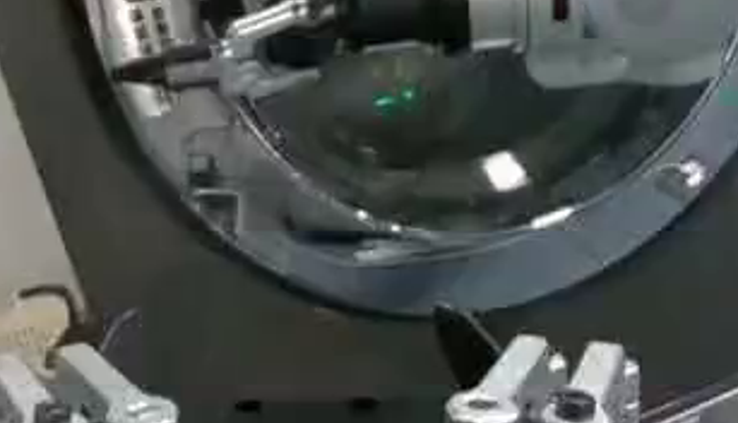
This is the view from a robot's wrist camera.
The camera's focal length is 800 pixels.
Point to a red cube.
I can't find the red cube in this picture.
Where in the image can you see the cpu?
I can't tell, because I don't see any cpu.
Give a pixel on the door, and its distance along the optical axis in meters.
(522, 155), 0.632 meters
